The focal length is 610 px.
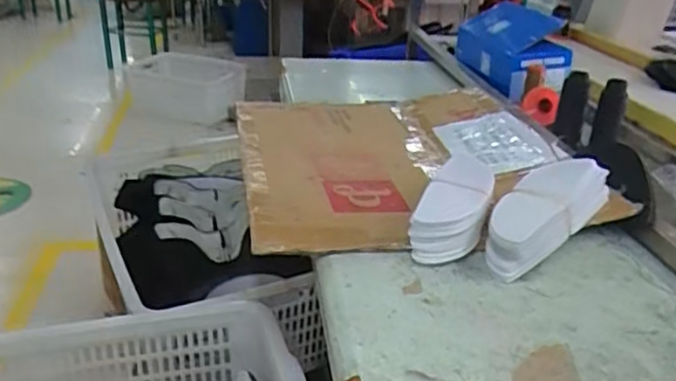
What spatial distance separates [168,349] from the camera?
0.828 m

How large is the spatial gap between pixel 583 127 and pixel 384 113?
346 mm

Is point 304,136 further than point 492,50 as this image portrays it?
No

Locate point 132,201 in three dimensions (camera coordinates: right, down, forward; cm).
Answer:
(-43.6, 2.3, 129.8)

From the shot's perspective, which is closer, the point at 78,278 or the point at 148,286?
the point at 148,286

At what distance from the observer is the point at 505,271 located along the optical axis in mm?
670

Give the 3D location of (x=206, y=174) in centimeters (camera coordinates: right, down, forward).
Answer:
(-28.9, -3.5, 134.1)

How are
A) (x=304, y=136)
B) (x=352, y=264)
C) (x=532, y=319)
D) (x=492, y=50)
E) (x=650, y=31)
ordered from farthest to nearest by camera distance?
(x=650, y=31)
(x=492, y=50)
(x=304, y=136)
(x=352, y=264)
(x=532, y=319)

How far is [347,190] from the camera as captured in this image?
82.8 centimetres

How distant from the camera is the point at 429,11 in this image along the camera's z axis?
93.65 inches

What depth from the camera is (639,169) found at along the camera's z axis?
80.8cm

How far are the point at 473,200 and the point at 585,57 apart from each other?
64.4 cm

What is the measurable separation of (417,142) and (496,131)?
135 millimetres

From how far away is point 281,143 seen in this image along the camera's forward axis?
1058 millimetres

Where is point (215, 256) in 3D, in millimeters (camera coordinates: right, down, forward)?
(-215, 116, 1079)

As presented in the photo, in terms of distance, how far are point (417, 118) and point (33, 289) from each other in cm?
129.9

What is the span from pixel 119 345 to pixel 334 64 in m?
0.875

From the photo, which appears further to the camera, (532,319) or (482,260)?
(482,260)

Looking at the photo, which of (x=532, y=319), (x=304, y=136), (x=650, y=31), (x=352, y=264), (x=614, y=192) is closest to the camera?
(x=532, y=319)

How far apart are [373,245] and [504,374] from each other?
22.5 centimetres

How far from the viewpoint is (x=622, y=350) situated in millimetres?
575

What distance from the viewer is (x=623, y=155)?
815 mm

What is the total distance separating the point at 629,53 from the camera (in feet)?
5.851
